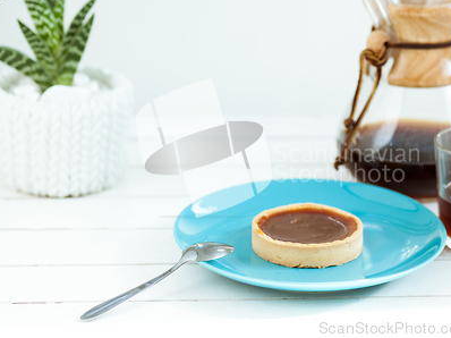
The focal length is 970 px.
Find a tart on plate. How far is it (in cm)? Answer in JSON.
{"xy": [307, 236], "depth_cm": 73.8}
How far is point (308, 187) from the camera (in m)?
0.855
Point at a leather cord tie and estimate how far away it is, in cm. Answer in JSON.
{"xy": [377, 64], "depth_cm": 84.9}
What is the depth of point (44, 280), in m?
0.733
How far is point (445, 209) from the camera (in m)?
0.779
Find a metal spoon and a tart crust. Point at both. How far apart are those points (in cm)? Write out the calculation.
Metal spoon: pixel (185, 258), depth: about 71.8 cm
Tart crust: pixel (306, 250), depth: about 71.4 cm
Offset in the image plane: about 9.0 cm
Depth offset = 71.8 - 71.4 = 0.4 cm
Distance = sqrt(offset in the image plane^2 + depth offset^2) = sqrt(9.0^2 + 0.4^2) = 9.0 cm
